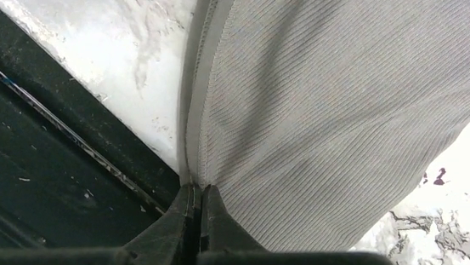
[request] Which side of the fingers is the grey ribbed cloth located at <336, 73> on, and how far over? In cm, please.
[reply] Right: 5.8 centimetres
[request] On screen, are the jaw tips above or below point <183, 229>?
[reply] Above
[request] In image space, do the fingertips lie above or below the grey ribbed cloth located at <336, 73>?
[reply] Below
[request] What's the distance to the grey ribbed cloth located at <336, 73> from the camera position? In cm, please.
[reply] About 14.5 centimetres
